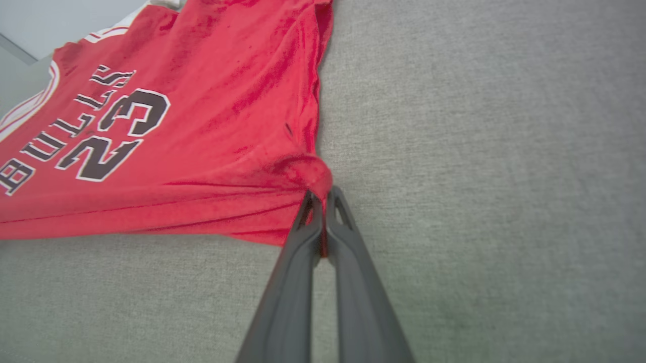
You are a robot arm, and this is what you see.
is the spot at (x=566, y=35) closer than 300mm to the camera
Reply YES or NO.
YES

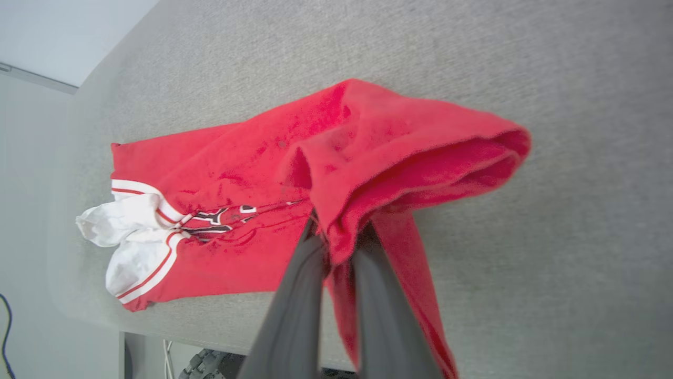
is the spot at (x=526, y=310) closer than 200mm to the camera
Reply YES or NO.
YES

